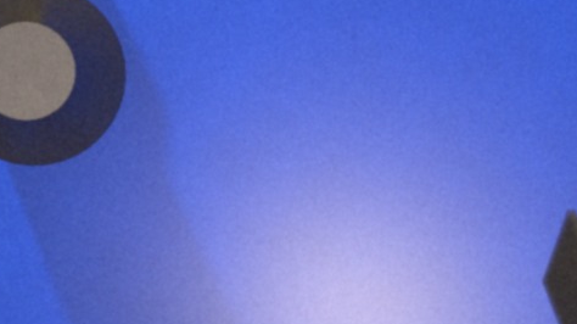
**I need to line up with the bottle seen at (33, 73). How far sideways, in cm?**
left 5.5 centimetres

**My fingers vs the surface at (397, 247): how far apart, left to right, in cm?**
right 10.7 centimetres

**State whether the surface at (96, 195) appears left or right of the gripper.**
left

